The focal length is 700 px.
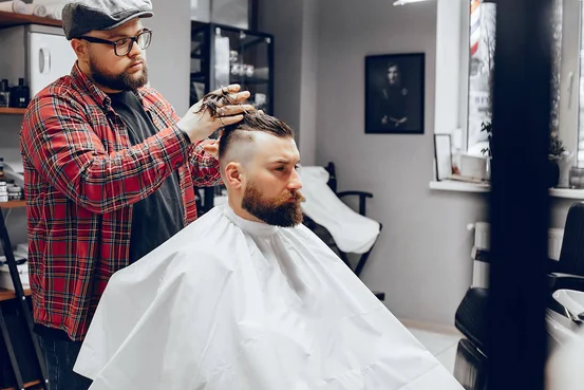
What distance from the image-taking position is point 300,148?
499 cm

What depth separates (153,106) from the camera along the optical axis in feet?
6.07

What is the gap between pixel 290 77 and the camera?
494cm

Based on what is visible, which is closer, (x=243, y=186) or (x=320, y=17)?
(x=243, y=186)

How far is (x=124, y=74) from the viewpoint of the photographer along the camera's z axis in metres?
1.67

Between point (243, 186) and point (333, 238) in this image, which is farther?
point (333, 238)

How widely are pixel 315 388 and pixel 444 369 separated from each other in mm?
310

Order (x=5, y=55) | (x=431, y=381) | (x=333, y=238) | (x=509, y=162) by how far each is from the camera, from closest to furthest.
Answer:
(x=509, y=162) < (x=431, y=381) < (x=5, y=55) < (x=333, y=238)

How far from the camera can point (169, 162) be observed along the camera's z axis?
1538 mm

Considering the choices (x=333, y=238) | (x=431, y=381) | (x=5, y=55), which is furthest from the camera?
(x=333, y=238)

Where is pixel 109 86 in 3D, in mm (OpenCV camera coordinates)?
(-438, -261, 1671)

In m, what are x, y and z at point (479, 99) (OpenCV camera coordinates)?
(1.30, -0.66, 4.82)

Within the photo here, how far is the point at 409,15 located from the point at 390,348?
3.42 m

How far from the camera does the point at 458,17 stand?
188 inches

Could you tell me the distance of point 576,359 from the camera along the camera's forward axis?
0.94 m

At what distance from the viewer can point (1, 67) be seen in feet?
10.6

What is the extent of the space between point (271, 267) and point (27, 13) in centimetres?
204

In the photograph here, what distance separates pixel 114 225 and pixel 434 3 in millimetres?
3429

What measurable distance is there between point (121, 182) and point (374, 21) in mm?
3575

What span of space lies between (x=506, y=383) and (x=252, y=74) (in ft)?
14.3

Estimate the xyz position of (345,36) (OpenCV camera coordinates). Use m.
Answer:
(0.38, -1.12, 4.89)

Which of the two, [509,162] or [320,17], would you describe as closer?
[509,162]

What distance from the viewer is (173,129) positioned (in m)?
1.56
